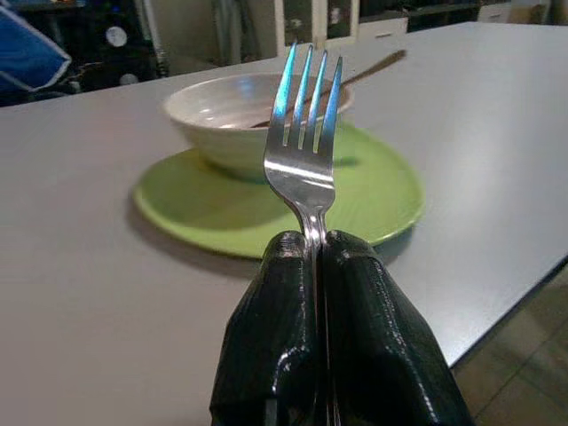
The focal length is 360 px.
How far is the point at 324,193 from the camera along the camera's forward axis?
121mm

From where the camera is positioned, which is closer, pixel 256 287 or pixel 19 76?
pixel 256 287

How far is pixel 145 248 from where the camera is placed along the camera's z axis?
0.238 metres

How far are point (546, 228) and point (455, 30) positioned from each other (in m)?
0.932

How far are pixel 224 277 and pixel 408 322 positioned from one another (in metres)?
0.162

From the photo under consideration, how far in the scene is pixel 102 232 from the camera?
10.21 inches

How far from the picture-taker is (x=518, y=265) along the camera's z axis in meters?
0.216

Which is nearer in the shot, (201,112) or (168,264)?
(168,264)

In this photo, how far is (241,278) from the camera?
212 mm

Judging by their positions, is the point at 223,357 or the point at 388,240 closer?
the point at 223,357

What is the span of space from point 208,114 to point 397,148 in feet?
0.608

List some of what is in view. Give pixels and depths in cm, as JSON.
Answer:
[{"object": "shiny steel fork", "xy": [303, 133], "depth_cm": 13.8}]

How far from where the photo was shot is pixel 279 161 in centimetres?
12.5

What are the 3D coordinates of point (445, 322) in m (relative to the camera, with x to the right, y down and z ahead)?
(0.082, 0.055, 0.185)

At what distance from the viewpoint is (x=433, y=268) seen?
215mm

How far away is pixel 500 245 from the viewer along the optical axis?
0.231m

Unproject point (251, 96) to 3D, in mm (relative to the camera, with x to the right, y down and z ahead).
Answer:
(-33, -115, 343)

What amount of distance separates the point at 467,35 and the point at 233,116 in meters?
0.852
